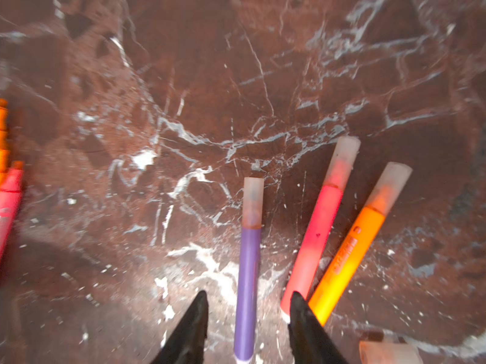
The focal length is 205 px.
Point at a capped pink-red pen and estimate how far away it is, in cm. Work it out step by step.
Pixel: (315, 240)
Opposite edges: (285, 322), (351, 137)
Apparent size = √((351 − 285)² + (322 − 137)²) = 196 px
Real size ≈ 13.4 cm
Distance = focal length × real size ÷ apparent size = 205 × 13.4 ÷ 196 = 14.0 cm
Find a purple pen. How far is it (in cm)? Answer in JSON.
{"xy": [248, 276], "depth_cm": 15.3}
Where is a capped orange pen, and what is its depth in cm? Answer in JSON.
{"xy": [350, 252], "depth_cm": 14.5}
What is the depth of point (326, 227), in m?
0.145
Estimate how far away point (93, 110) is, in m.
0.182
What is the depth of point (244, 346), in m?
0.153
